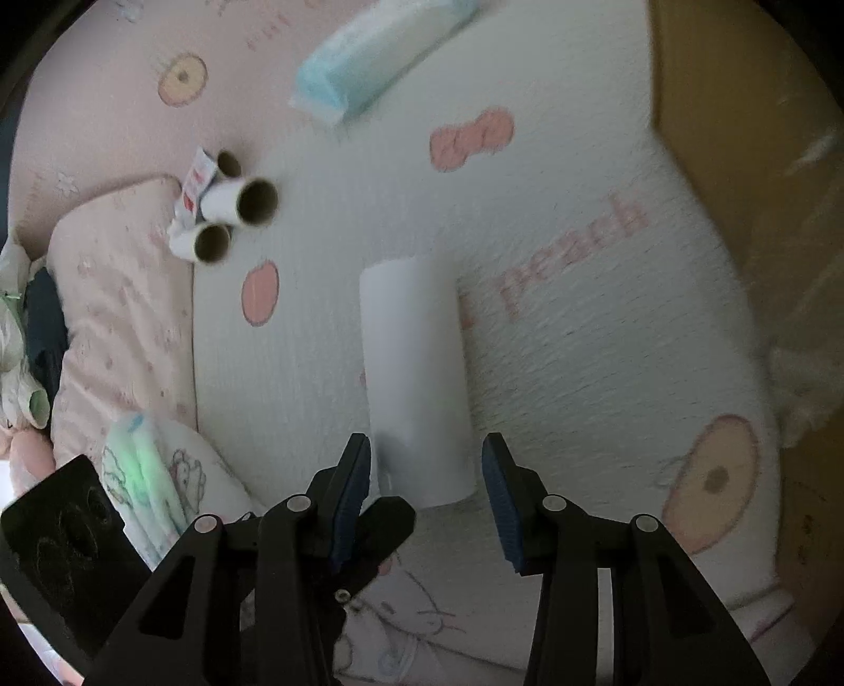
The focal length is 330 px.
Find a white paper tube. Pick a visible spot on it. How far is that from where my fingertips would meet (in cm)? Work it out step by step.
Where the fingertips would meet: pixel (425, 445), depth ≈ 12.9 cm
White paper tube: pixel (420, 425), depth ≈ 11.9 cm
Forward = object depth − fingertip depth = 11.9 − 12.9 = -1.0 cm
Right of the fingertips ≈ -0.2 cm
Down from the fingertips ≈ -1.1 cm
Total distance = √(forward² + right² + down²) = √((-1.0)² + (-0.2)² + (-1.1)²) = 1.5 cm
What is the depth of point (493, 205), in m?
0.141
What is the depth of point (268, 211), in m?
0.226
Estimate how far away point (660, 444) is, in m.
0.102
